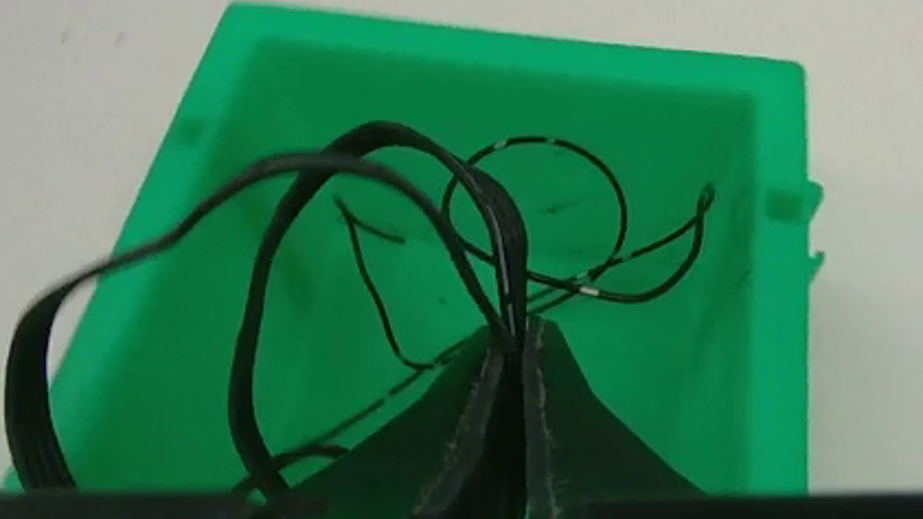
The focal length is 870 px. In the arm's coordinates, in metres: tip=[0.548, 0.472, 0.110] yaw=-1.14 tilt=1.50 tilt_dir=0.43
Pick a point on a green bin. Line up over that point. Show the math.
Green bin: pixel (281, 62)
Going straight down, the gripper lands at: (517, 343)
Gap right in the picture ≈ -0.049 m
Gap up in the picture ≈ 0.061 m
Picture right, in the arm's axes = (cos(yaw), sin(yaw)) = (cos(-1.14), sin(-1.14)) = (0.418, -0.909)
Picture up, in the arm's axes = (-sin(yaw), cos(yaw)) = (0.909, 0.418)
Move = gap right · picture right + gap up · picture up = -0.049 · (0.418, -0.909) + 0.061 · (0.909, 0.418) = (0.035, 0.070) m
Goal = tip + move = (0.548, 0.472) + (0.035, 0.070) = (0.583, 0.542) m
Length of the move = √(0.035² + 0.070²) = 0.078 m
Lined up before moving (within 0.02 m)? 0.078 ≥ 0.02, so no
